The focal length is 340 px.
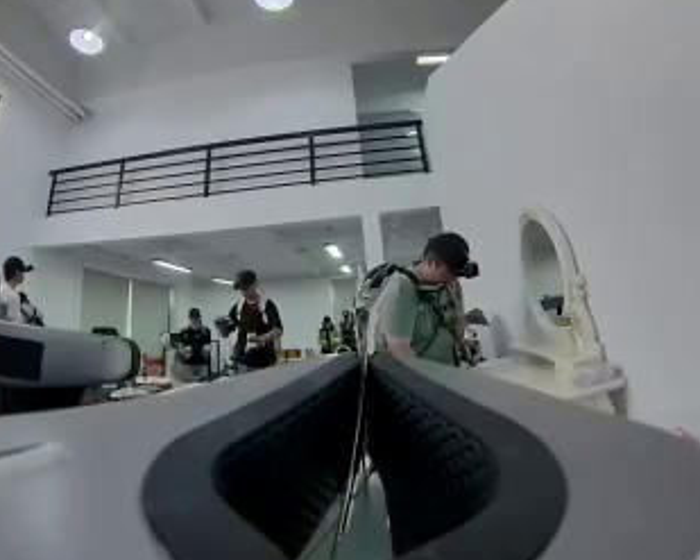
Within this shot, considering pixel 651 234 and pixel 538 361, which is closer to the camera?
pixel 651 234

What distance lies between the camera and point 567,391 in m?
1.206

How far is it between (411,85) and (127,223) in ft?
16.870

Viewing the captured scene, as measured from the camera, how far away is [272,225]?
4.342 m

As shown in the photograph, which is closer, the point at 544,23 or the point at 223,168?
the point at 544,23

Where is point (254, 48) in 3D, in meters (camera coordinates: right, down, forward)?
(-1.612, -3.623, 4.588)

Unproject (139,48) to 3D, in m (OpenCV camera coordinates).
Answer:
(-4.011, -3.994, 4.823)

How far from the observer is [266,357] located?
3.123 meters

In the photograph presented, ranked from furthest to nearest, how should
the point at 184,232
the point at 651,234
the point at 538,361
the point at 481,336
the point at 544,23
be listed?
1. the point at 184,232
2. the point at 481,336
3. the point at 538,361
4. the point at 544,23
5. the point at 651,234

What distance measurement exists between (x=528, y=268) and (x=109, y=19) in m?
6.985

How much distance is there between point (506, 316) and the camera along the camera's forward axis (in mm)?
2326

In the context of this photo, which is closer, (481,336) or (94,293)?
(481,336)

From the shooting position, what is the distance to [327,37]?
4.474 meters

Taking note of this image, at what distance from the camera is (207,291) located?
7.689 metres

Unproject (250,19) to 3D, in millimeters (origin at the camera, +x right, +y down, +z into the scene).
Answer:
(-1793, -4290, 4601)

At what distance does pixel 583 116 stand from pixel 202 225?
4.396 meters

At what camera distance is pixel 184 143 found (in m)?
4.684

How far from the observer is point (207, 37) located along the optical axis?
4.678 meters

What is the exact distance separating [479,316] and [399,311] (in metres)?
0.955

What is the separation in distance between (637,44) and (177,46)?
6.548 meters

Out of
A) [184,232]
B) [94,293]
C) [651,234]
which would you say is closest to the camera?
[651,234]

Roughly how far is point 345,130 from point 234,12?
10.012 feet

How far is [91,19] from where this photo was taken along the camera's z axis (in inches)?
154.41
